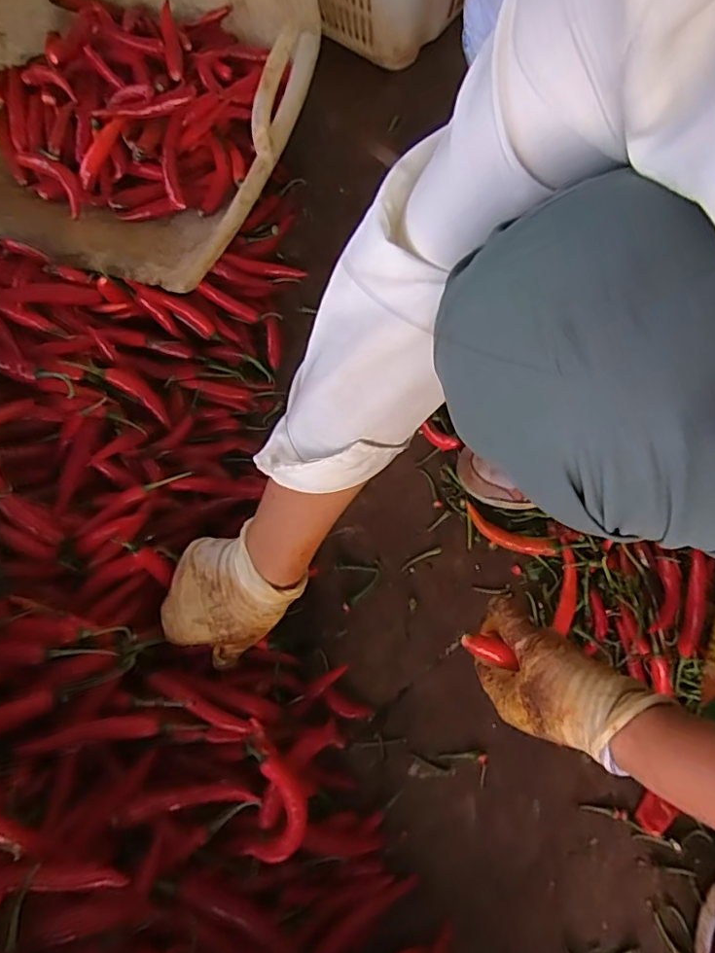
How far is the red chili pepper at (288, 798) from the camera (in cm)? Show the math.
Edges: (279, 755), (263, 863)
Actual size ≈ 8.5 cm
Apparent size = √((279 − 263)² + (863 − 755)²) = 109 px
Focal length ≈ 550 px
Depth = focal length × actual size ÷ apparent size = 550 × 8.5 ÷ 109 = 42.9 cm
